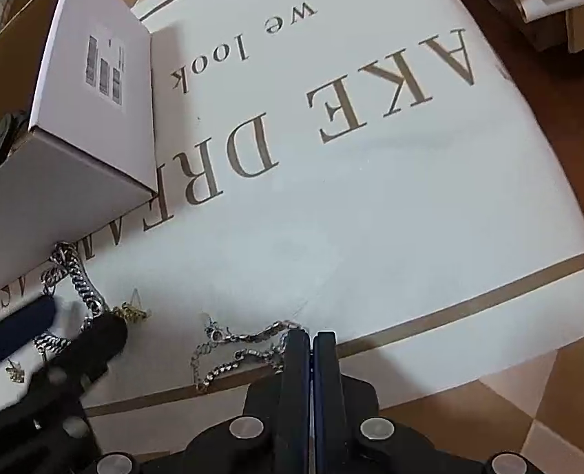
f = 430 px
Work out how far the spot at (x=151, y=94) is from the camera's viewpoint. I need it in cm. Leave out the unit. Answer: 21
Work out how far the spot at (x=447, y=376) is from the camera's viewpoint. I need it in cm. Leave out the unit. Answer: 12
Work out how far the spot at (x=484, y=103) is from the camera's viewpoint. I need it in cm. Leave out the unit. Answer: 14
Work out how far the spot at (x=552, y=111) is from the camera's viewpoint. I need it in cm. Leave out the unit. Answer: 53
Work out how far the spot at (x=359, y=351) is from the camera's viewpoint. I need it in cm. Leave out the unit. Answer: 13
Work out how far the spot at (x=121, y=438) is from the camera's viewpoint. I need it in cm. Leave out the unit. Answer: 16
